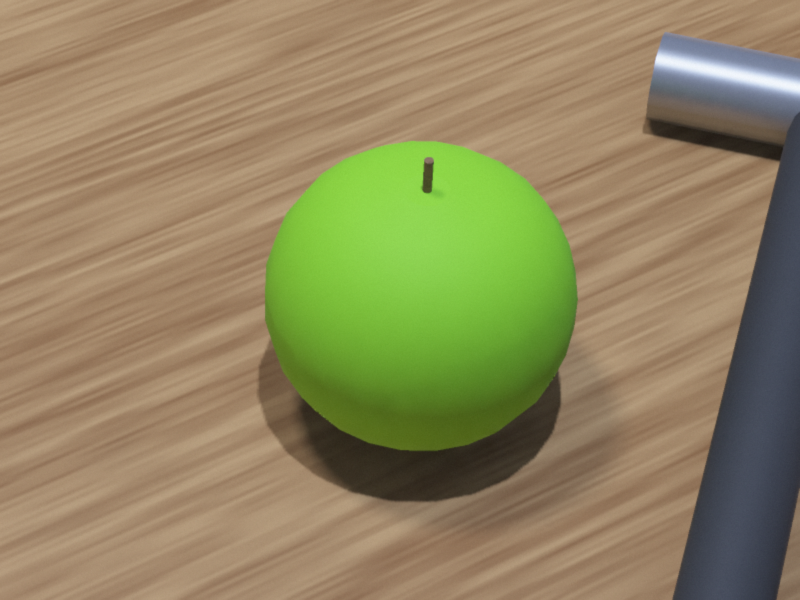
From the camera, the point at (478, 143) is more distant than the point at (377, 202) by 5.0 inches.
From the camera, the point at (117, 206) is more distant than the point at (539, 294) by 4.0 inches.
From the camera, the point at (498, 152) is more distant than the point at (387, 325) by 5.3 inches.
The straight-line distance between the point at (380, 47) and the point at (117, 206) is 4.2 inches.
